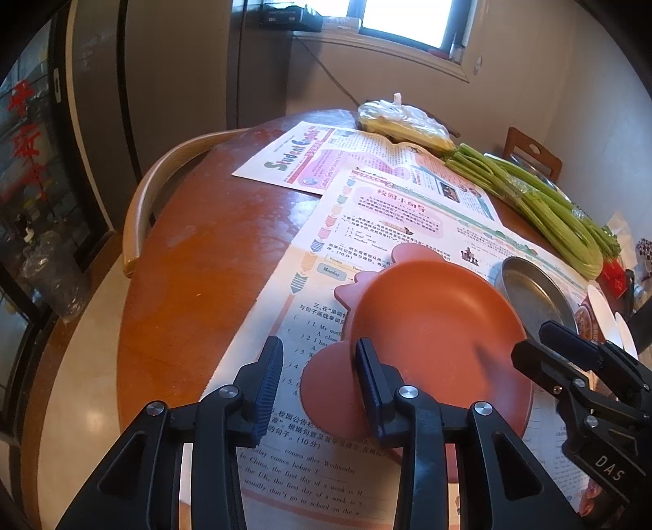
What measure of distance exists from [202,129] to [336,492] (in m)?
0.91

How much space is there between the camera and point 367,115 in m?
0.41

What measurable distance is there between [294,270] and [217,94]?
71.6cm

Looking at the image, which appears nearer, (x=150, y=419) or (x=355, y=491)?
(x=150, y=419)

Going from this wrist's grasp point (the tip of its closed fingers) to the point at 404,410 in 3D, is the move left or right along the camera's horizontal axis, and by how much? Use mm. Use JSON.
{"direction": "right", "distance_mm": 27}

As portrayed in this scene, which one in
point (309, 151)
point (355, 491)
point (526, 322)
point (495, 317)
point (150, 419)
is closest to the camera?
point (150, 419)

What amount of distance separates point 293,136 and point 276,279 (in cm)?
30.4

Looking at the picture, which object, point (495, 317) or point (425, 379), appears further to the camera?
point (495, 317)

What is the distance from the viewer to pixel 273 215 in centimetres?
22.7

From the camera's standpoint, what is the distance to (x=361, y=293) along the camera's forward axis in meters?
0.14

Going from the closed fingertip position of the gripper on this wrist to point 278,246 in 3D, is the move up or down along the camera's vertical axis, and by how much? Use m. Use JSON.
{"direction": "up", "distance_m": 0.062}

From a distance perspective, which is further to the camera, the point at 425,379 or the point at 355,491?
the point at 425,379

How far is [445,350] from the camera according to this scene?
14.7 centimetres

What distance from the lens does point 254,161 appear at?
294 mm

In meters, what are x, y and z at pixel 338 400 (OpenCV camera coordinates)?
(0.007, 0.051, 0.097)

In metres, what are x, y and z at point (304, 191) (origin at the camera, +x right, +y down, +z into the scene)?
(-0.019, -0.095, 0.260)

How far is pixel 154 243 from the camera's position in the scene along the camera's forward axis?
18.7 cm

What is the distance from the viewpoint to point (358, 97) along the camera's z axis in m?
1.04

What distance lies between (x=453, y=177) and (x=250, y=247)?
15.02 inches

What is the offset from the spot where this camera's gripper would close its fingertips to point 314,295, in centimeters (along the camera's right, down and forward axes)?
(-0.5, -2.3, 4.5)

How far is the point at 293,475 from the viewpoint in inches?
4.04

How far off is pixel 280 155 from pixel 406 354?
295mm

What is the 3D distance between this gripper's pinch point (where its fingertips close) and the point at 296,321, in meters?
0.04

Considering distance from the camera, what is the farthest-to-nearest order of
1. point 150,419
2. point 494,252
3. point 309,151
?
point 309,151
point 494,252
point 150,419

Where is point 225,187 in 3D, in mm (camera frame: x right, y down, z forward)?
(-105, -100, 249)

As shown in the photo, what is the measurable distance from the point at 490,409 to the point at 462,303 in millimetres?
121

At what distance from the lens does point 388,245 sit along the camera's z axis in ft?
0.73
